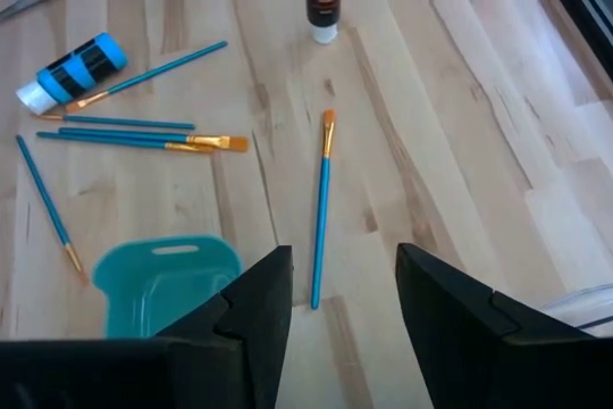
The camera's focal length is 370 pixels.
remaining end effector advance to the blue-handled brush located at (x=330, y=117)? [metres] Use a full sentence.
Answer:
The forward distance from the fingertips along the approach axis to the blue-handled brush located at (x=330, y=117) is 0.265 metres.
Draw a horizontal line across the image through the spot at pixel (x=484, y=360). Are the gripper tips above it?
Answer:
Yes.
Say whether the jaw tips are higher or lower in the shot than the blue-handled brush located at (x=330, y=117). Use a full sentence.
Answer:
In the shot, the jaw tips appear lower than the blue-handled brush located at (x=330, y=117).
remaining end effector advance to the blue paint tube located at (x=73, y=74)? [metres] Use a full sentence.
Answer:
The forward distance from the fingertips along the approach axis to the blue paint tube located at (x=73, y=74) is 0.269 metres.
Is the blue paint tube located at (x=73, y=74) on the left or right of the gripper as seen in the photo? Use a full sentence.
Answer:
In the photo, the blue paint tube located at (x=73, y=74) is found to the left of the gripper.
